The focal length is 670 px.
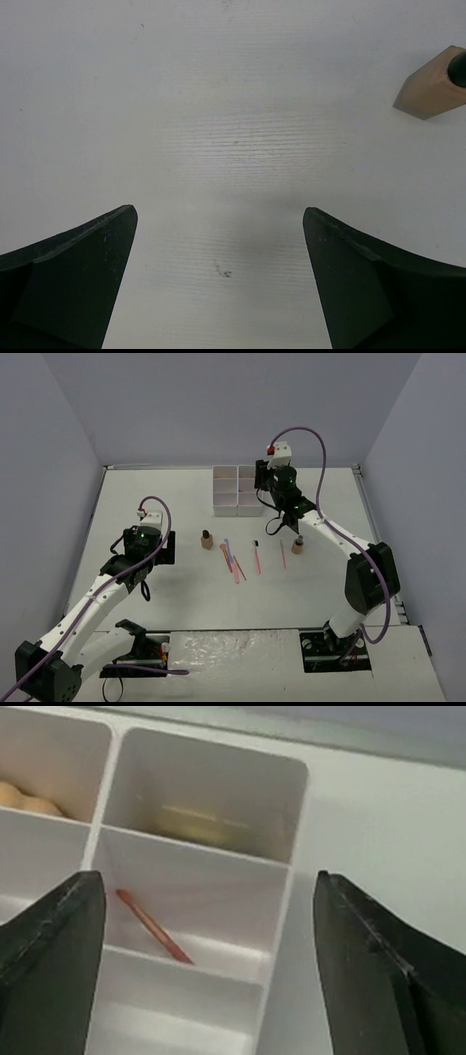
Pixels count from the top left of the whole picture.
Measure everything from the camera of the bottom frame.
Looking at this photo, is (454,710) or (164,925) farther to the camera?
(454,710)

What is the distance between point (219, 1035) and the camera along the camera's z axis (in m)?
0.382

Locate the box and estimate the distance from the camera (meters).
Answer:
(266,790), 0.354 meters

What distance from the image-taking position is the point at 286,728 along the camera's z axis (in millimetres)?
480

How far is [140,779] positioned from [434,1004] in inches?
12.10

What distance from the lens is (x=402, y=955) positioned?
0.096m

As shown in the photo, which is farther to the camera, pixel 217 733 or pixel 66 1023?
pixel 217 733

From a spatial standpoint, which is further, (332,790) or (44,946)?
(332,790)

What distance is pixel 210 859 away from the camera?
0.344 meters

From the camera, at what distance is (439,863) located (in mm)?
435

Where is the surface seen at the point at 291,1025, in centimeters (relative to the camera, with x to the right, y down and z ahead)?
(3.3, 8.1, 39.1)

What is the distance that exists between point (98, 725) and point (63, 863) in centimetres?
9.0

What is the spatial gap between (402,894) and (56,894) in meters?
0.330

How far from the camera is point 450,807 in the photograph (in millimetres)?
453

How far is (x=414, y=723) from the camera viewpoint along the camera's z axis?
0.514m

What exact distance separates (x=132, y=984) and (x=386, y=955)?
0.981 feet

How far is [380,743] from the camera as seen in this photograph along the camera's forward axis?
1.556ft

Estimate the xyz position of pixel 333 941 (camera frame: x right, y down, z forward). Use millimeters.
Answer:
(19, 11, 127)
